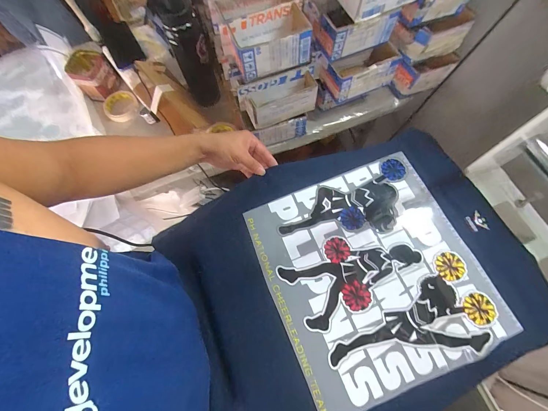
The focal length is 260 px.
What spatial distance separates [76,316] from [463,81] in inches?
35.02

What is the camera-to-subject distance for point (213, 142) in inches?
17.66

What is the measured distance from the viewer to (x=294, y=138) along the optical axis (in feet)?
2.269

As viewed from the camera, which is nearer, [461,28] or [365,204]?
[365,204]

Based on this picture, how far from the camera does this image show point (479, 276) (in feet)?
1.410

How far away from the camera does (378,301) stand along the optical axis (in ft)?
1.373

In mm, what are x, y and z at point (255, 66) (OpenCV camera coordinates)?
(-38, -283, 522)

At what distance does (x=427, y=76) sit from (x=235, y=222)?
62.4cm

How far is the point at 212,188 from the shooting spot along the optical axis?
754 millimetres

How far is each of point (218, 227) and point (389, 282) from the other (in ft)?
1.023

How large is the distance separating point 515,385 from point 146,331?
1.274 meters

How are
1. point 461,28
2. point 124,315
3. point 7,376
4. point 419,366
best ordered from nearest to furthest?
1. point 7,376
2. point 124,315
3. point 419,366
4. point 461,28

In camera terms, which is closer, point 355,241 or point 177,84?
point 355,241

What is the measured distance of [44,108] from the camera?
780mm

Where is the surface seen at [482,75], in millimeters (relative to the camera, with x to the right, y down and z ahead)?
(526, -329, 646)

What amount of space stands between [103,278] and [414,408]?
0.441 m

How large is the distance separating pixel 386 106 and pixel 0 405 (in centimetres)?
85.7

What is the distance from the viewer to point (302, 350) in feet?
1.302

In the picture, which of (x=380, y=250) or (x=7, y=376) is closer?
(x=7, y=376)

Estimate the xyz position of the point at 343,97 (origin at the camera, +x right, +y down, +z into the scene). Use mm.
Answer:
(169, -264, 626)

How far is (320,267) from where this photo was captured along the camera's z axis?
442 mm

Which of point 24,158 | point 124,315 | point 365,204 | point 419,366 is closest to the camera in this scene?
point 124,315

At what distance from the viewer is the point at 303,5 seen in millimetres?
538
